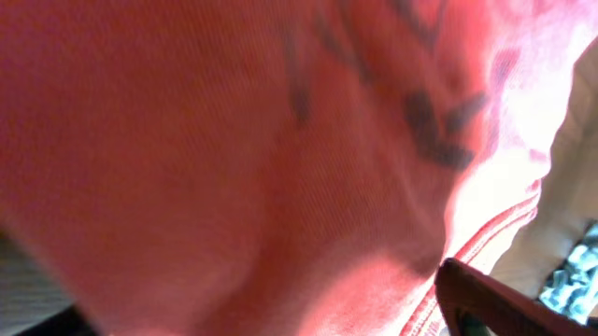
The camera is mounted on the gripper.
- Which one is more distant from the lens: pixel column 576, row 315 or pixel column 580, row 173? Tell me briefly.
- Farther: pixel column 576, row 315
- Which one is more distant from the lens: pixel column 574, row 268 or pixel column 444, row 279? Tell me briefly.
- Farther: pixel column 574, row 268
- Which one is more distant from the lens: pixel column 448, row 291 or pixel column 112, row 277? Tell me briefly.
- Farther: pixel column 448, row 291
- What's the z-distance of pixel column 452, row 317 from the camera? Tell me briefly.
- Roughly 3 in.
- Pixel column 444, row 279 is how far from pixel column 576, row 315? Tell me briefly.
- Roughly 22 in in a straight line.
